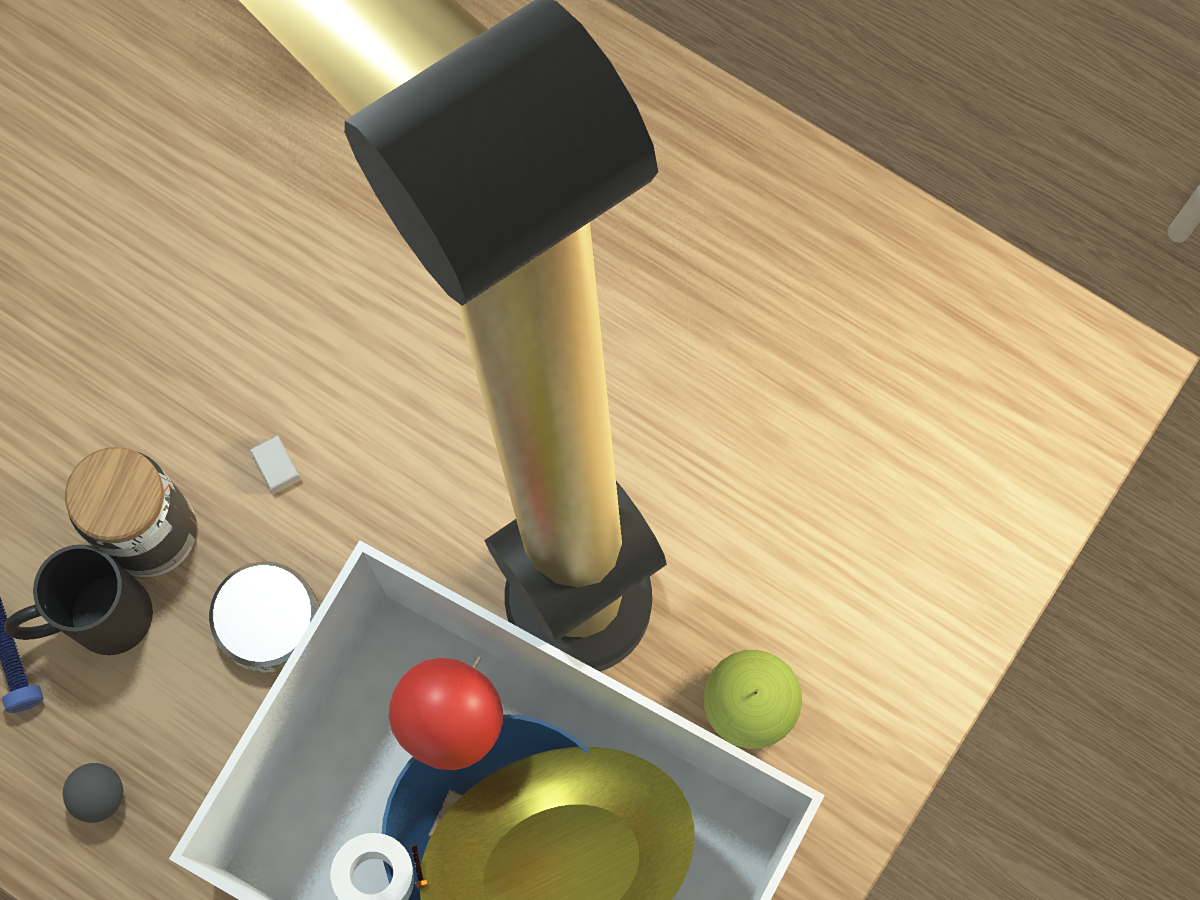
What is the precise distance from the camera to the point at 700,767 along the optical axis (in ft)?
5.145

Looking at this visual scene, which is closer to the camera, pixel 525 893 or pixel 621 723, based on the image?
pixel 525 893

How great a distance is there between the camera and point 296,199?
1710 mm

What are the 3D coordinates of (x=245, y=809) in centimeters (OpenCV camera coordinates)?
(-26.9, 27.2, 151.8)

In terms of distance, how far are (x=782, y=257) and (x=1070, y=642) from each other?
0.950 m

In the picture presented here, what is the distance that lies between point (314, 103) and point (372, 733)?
54.9 cm

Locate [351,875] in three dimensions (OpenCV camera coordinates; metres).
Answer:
(-0.183, 0.313, 1.474)

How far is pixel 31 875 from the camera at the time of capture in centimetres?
156.1

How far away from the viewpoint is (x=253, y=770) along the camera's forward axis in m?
1.477

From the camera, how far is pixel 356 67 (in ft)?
2.796

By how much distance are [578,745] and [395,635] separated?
0.628 ft

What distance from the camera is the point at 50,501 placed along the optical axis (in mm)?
1640

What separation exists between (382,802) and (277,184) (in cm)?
53.4

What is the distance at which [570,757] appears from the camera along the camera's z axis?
151.2 cm

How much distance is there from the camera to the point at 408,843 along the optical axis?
1.533 meters

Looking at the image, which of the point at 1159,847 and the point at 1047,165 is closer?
the point at 1159,847

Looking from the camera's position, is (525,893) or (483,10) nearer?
(525,893)
